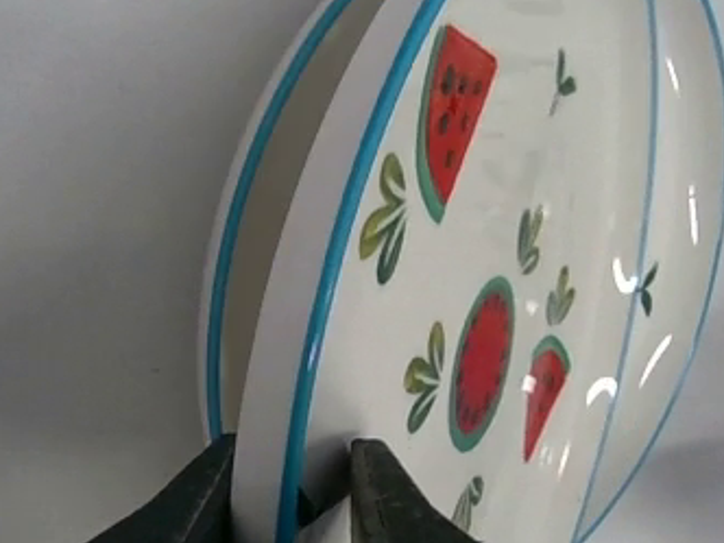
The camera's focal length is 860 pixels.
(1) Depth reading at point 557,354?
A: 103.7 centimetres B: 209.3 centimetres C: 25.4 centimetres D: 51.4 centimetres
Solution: C
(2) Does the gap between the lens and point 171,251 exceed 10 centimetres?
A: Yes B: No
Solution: A
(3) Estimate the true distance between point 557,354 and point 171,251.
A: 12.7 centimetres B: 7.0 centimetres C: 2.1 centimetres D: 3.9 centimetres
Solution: A
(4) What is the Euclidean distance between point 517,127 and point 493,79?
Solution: 1.9 centimetres
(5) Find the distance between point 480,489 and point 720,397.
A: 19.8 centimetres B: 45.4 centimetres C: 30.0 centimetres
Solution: A
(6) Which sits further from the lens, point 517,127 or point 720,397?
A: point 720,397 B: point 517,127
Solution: A
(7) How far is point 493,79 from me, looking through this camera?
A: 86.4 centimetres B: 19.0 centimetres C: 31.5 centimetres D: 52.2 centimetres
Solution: B
